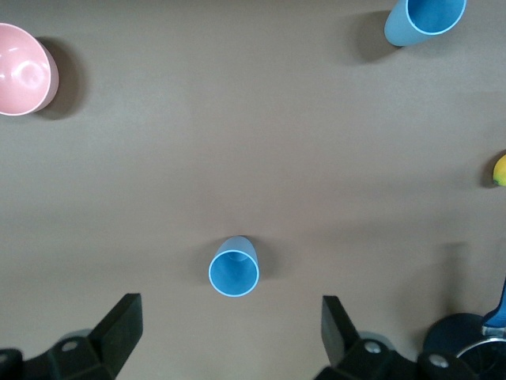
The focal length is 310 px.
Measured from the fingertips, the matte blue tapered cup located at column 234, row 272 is 381mm away.
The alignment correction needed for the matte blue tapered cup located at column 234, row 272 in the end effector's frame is 22mm to the left and 125mm down.
